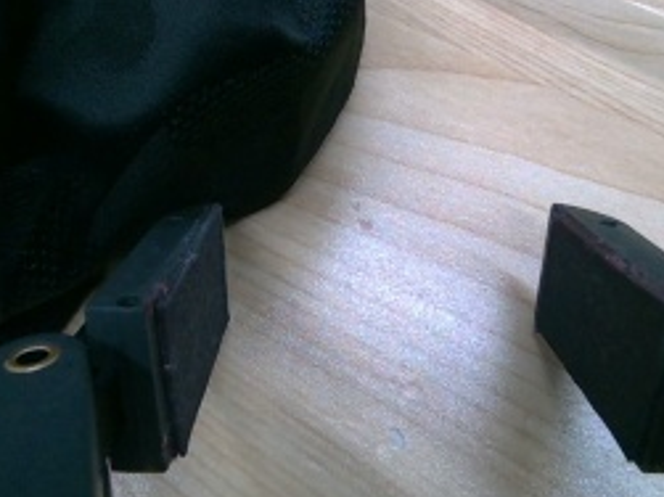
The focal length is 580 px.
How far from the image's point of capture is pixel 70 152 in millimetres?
88

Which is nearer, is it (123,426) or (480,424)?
(123,426)

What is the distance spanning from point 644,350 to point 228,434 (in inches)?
2.74

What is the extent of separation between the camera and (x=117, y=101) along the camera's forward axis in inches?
3.35

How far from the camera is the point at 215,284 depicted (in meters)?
0.089

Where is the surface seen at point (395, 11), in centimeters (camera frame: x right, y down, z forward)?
(1.7, -6.3, 15.0)

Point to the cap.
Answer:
(17, 80)

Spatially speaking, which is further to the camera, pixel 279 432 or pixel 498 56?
pixel 498 56

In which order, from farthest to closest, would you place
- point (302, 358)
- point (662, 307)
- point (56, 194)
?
1. point (302, 358)
2. point (56, 194)
3. point (662, 307)

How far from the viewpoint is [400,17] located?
14.9cm

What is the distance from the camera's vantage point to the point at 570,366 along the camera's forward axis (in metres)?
0.093

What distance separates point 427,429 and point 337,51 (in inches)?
2.78

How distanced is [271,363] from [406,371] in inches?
1.01

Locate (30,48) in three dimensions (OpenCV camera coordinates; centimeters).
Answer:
(-4.4, -2.9, 8.2)

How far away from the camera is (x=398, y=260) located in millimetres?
120

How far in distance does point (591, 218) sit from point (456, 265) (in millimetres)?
34

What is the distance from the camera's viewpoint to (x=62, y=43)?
84mm

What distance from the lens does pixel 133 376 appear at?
0.215 feet
